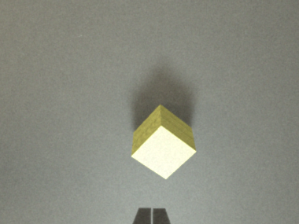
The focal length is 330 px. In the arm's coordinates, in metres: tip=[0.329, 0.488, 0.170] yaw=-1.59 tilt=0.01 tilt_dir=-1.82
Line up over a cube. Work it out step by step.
Cube: at (163, 142)
Spot straight below the gripper: (152, 104)
Offset right in the image ≈ 0.006 m
Offset up in the image ≈ -0.010 m
Image right, in the arm's axes = (cos(yaw), sin(yaw)) = (cos(-1.59), sin(-1.59)) = (-0.019, -1.000)
Image up, in the arm's axes = (-sin(yaw), cos(yaw)) = (1.000, -0.019)
Move = offset right * image right + offset up * image up = 0.006 * (-0.019, -1.000) + (-0.010) * (1.000, -0.019) = (-0.010, -0.006) m
New position = tip + move = (0.329, 0.488) + (-0.010, -0.006) = (0.319, 0.482) m
Length of the move = sqrt((-0.010)^2 + (-0.006)^2) = 0.012 m
Lined up before moving (within 0.02 m)? 0.012 < 0.02, so yes
